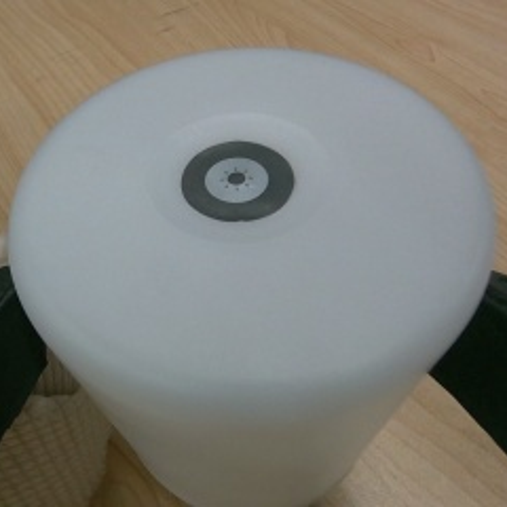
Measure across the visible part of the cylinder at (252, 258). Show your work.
Real span: about 7.3 cm
Opposite edges: (89, 392), (434, 110)
Span in pixels = sqrt((434 - 89)^2 + (392 - 110)^2) = 446 px
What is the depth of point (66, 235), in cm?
7.0
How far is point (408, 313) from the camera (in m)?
0.060
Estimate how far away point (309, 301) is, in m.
0.061
